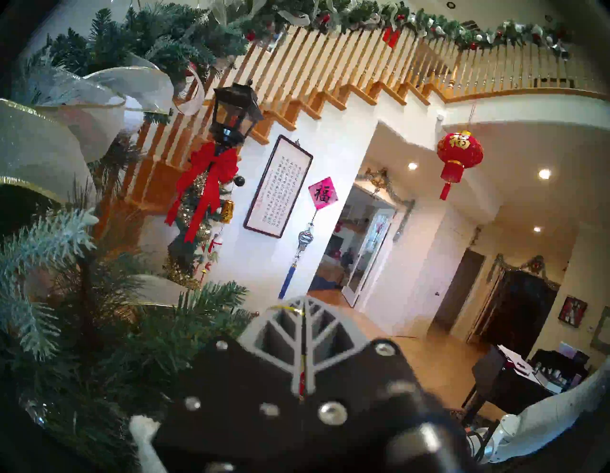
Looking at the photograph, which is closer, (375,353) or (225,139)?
(375,353)

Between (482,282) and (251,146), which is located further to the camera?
(482,282)

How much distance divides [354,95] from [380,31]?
739 mm

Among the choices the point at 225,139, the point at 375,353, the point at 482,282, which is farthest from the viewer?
the point at 482,282

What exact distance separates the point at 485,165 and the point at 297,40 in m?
2.440

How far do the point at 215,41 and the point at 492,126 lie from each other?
231.0 cm

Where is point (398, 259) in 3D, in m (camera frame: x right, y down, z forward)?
(1.601, 0.384, 3.870)

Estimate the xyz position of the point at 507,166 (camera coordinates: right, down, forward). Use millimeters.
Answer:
(2236, -778, 2201)

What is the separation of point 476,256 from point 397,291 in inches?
96.50

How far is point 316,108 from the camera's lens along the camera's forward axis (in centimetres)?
170.8

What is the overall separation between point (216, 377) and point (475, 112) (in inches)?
106.35

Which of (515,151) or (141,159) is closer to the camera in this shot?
(141,159)

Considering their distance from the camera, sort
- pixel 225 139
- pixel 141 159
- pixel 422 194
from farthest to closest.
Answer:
pixel 422 194 → pixel 225 139 → pixel 141 159

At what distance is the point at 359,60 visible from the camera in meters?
1.757

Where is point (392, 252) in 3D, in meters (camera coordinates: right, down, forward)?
(1.539, 0.271, 4.003)

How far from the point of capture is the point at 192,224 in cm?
92.5

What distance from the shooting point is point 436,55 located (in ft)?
6.879

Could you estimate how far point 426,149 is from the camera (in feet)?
7.318

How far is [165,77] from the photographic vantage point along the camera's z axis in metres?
0.299

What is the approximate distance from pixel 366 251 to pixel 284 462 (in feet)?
14.686

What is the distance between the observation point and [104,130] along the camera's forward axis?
0.175 m

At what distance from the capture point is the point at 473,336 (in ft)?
14.719

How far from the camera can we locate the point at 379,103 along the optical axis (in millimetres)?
1903
